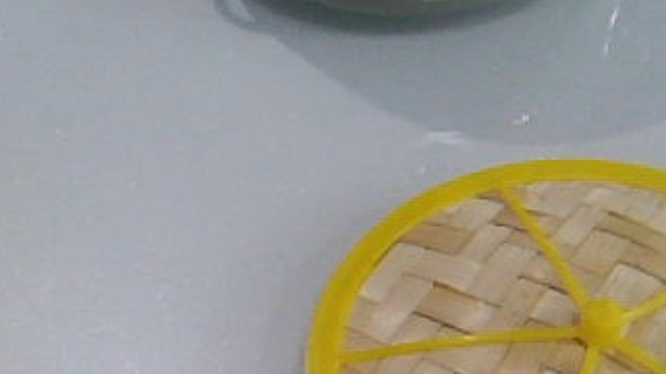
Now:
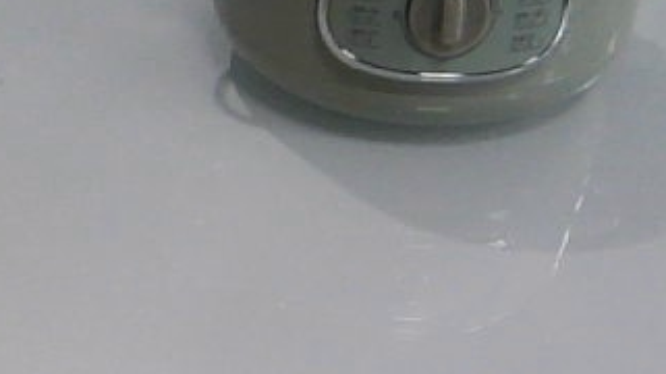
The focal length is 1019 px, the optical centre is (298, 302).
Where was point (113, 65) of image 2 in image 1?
out of view
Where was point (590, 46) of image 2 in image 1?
out of view
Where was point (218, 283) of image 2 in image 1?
[241, 220]
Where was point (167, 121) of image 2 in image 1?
[169, 38]
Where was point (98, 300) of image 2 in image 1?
[127, 251]
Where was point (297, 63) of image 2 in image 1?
out of view
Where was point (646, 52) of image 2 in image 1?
out of view
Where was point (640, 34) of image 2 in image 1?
out of view
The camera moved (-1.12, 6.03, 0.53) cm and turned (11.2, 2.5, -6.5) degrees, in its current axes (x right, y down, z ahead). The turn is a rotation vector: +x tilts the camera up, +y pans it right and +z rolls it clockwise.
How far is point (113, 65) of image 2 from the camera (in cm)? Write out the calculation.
In image 1: out of view, so can't triangulate
Depth by eye ≈ 62.2 cm
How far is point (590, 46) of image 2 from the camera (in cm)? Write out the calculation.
In image 1: out of view, so can't triangulate
Depth by eye ≈ 54.5 cm
